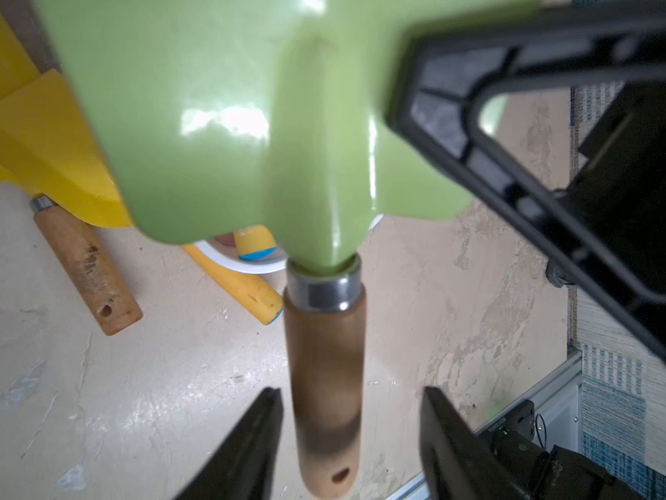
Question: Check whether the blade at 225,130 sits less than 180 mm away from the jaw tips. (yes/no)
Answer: Yes

